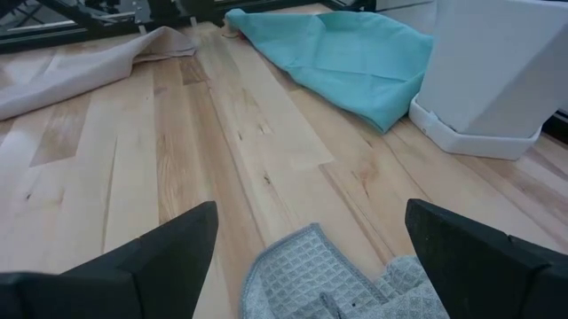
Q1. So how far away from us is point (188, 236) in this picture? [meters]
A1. Looks like 0.081 m.

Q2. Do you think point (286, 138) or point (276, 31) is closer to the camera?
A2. The closer one is point (286, 138).

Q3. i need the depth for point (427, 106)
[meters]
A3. Close to 0.303 m.

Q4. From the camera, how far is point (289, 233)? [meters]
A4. Looks like 0.233 m.

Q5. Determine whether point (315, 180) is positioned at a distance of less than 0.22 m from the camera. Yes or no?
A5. no

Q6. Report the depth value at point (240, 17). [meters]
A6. I'd say 0.533 m.

